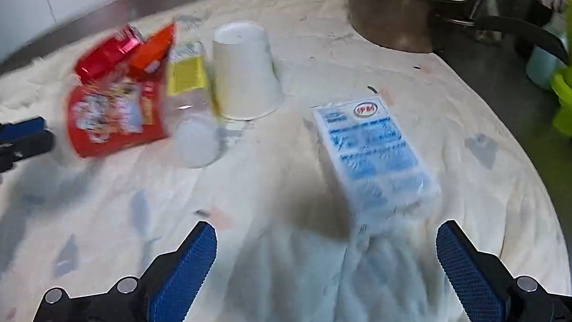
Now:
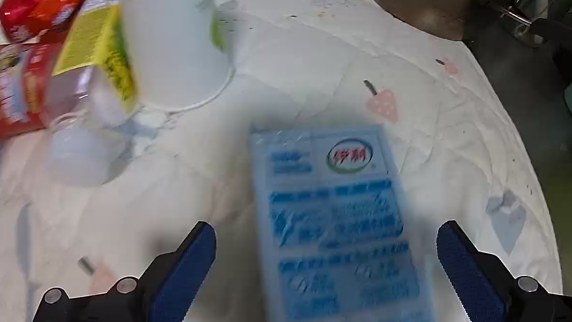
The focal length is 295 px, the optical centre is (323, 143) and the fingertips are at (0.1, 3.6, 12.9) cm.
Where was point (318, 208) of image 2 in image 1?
[354, 133]
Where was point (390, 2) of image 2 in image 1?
[375, 35]
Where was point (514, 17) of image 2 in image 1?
[460, 23]
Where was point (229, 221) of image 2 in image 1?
[301, 167]
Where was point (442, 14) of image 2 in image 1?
[411, 35]
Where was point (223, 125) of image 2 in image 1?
[286, 121]
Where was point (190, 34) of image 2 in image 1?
[260, 68]
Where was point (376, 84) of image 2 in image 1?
[375, 87]
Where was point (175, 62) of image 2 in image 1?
[252, 85]
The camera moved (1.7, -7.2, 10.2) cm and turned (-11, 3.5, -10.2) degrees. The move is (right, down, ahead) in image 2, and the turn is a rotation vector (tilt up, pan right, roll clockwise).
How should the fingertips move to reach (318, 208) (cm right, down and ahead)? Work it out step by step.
In image 1: (354, 133)
Lens distortion: small
Corrected for the turn = (354, 133) rotated by (11, -3.5, 10.2) degrees = (343, 80)
Parallax in y = 80 - 208 = -128 px
Pixels from centre = 80 - 143 = -63 px
Depth = (focal length * move down - pixels from centre * move ahead) / parallax = (295 * (-7.2) - (-63) * 10.2) / (-128) = (-2124 - (-642.6)) / (-128) = -1481.4 / (-128) = 11.6 cm
Right of the camera = (x - centre x) * depth / focal length = (318 - 323) * 11.6 / 295 = -0.2 cm
Down from the camera = (y - centre y) * depth / focal length = (208 - 143) * 11.6 / 295 = 2.6 cm
Offset = (right, down, depth) - fingertips = (-0.2, 2.6, 11.6) - (0.1, 3.6, 12.9) = (-0.3, -1.0, -1.3) cm
Is that point where the fingertips would close? maybe
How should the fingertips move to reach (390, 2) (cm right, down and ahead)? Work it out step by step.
In image 1: (375, 35)
Lens distortion: too large to triangulate
Depth by eye ~ 26.7 cm
Right of the camera ~ 6.8 cm
Down from the camera ~ -14.2 cm
Offset = (right, down, depth) - fingertips = (6.8, -14.2, 26.7) - (0.1, 3.6, 12.9) = (6.7, -17.8, 13.8) cm
Is that point where the fingertips would close? no
